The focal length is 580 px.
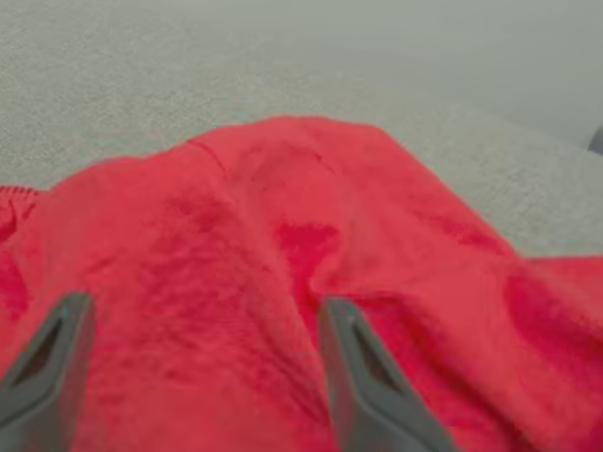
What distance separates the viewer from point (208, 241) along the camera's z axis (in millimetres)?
148

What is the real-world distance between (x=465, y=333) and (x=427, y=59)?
1.884 feet

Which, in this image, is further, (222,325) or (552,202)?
(552,202)

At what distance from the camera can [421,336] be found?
0.510 feet

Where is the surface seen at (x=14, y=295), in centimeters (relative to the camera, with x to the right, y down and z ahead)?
(-8.5, 2.0, 15.7)

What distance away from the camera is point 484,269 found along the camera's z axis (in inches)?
6.70

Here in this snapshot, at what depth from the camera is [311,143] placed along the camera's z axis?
0.640 ft

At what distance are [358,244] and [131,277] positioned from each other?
0.071 m

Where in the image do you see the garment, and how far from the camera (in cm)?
(287, 357), 14.4 cm

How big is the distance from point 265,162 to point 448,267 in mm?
62

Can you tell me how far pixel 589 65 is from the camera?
0.588 m

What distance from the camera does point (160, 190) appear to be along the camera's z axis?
0.151 meters

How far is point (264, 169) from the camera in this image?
0.175m

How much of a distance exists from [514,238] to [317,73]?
0.593ft

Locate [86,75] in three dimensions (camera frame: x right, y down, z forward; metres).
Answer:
(-0.138, -0.098, 0.358)

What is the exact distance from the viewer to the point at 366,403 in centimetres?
8.2

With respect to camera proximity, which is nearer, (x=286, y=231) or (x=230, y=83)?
(x=286, y=231)

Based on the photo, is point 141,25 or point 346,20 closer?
point 141,25
